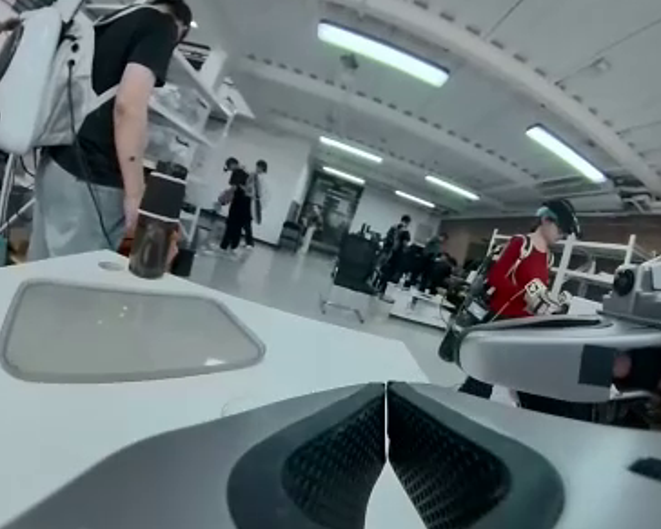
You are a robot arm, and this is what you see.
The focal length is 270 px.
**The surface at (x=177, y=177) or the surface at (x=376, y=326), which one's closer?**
The surface at (x=177, y=177).

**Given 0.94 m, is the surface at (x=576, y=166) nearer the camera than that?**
No.

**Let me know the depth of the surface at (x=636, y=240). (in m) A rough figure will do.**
~2.3 m.

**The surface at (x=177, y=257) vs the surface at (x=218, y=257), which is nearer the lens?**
The surface at (x=177, y=257).

